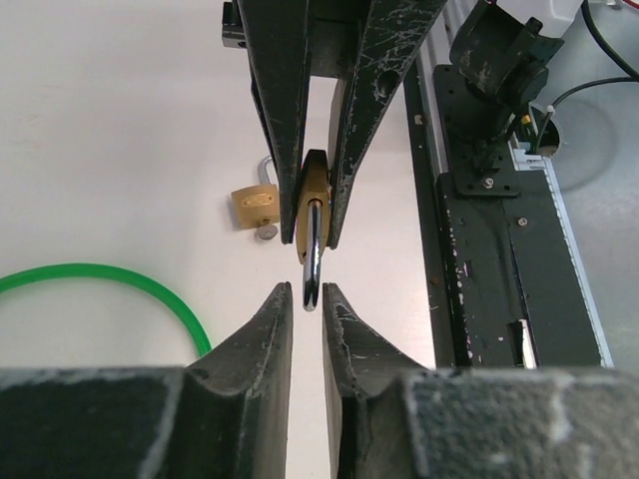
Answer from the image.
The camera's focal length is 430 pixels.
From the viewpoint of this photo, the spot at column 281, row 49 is 13.2 cm away.
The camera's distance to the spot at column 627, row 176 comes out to 48.4 cm.
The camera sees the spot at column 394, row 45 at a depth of 13.0 cm.
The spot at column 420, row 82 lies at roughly 54.6 cm from the camera.
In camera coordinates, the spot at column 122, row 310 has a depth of 38.9 cm.
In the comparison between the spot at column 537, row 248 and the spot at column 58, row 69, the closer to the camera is the spot at column 537, row 248.
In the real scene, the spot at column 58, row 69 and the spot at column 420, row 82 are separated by 45.9 cm, point to point.
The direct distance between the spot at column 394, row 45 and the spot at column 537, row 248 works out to 36.8 cm.
